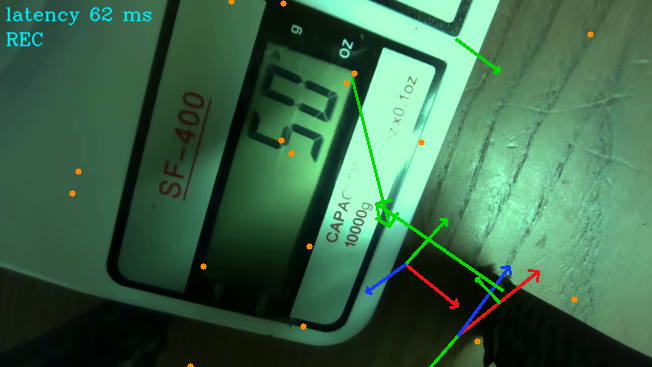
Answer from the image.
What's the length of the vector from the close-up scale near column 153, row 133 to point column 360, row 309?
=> Roughly 6.3 centimeters.
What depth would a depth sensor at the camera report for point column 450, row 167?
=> Close to 8.9 centimeters.
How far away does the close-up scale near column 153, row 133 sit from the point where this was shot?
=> 6.9 centimeters.
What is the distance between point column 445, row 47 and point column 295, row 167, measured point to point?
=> About 4.1 centimeters.
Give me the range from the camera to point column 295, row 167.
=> Somewhere near 7.3 centimeters.
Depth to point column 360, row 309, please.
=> Roughly 8.3 centimeters from the viewpoint.
